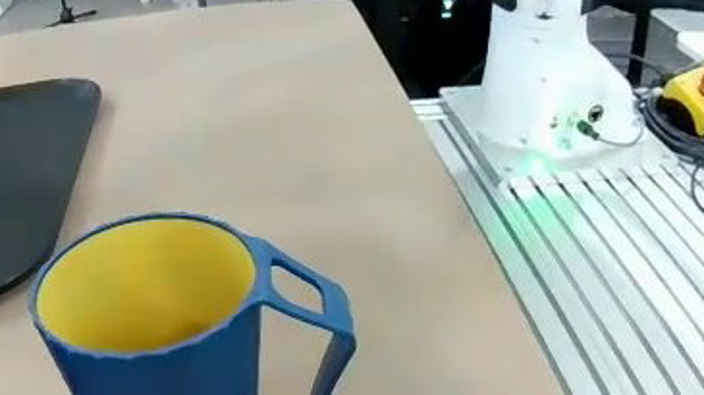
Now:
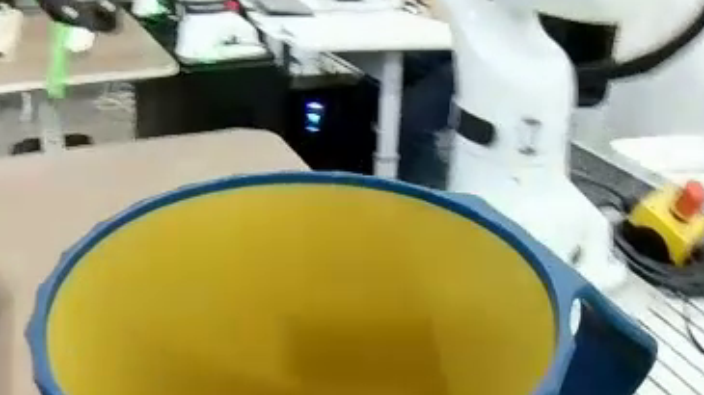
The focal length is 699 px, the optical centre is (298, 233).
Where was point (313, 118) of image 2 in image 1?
[447, 4]
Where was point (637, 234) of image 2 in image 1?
[667, 105]
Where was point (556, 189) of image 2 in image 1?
[576, 52]
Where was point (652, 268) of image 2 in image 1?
[677, 137]
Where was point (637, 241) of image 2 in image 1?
[668, 113]
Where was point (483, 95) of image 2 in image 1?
out of view
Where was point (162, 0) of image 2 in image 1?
out of view
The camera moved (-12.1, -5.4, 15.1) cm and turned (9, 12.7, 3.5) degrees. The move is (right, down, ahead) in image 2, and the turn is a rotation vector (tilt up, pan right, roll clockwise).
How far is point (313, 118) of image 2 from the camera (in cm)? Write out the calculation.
In image 1: (447, 4)
Lens distortion: too large to triangulate
Depth by eye ≈ 265.0 cm
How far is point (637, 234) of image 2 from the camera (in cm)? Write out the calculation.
In image 1: (667, 105)
Lens distortion: too large to triangulate
Depth by eye ≈ 77.3 cm
